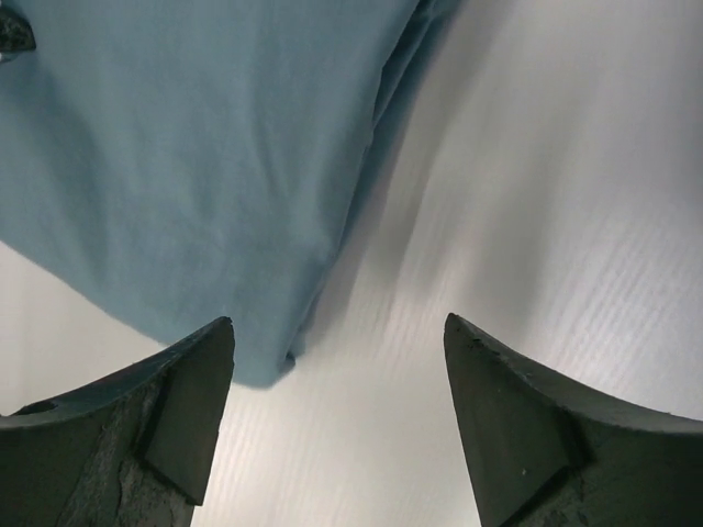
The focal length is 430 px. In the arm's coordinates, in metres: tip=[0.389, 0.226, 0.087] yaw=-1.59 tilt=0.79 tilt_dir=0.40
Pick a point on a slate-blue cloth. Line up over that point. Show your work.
Slate-blue cloth: at (193, 147)
Going straight down, the gripper lands at: (393, 287)
Error right in the image ≈ -0.113 m
Error up in the image ≈ 0.069 m
Image right, in the arm's axes = (cos(yaw), sin(yaw)) = (cos(-1.59), sin(-1.59)) = (-0.019, -1.000)
Image up, in the arm's axes = (-sin(yaw), cos(yaw)) = (1.000, -0.019)
Move = error right × image right + error up × image up = -0.113 × (-0.019, -1.000) + 0.069 × (1.000, -0.019) = (0.071, 0.112) m
Goal = tip + move = (0.389, 0.226) + (0.071, 0.112) = (0.460, 0.338) m
Length of the move = √(0.071² + 0.112²) = 0.133 m
Lined up to begin with (within 0.02 m)? 0.133 ≥ 0.02, so no
